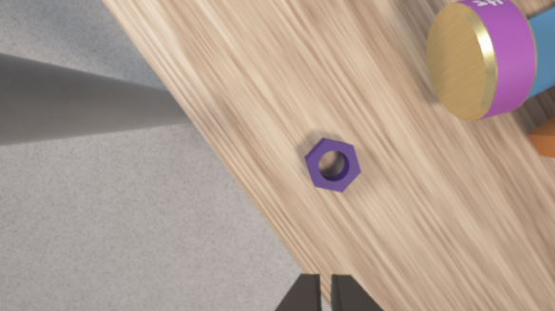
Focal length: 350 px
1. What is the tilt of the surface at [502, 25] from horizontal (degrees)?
23
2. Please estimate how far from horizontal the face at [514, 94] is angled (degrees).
41
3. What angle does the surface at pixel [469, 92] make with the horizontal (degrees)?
90
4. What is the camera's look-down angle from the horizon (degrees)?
83
